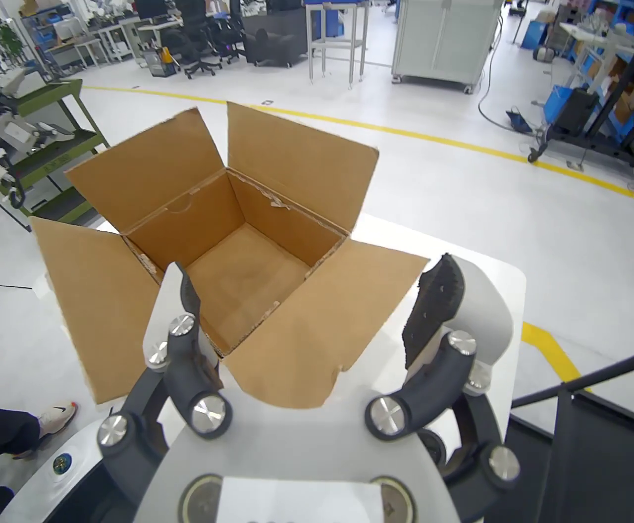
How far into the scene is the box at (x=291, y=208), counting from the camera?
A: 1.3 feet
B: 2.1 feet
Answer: A
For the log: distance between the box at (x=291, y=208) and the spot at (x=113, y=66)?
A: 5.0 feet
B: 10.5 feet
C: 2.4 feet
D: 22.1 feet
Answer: D
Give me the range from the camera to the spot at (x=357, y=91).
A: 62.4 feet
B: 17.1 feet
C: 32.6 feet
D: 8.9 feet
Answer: D
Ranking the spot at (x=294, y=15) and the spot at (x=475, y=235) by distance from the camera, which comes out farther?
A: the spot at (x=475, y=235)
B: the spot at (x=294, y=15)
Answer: B
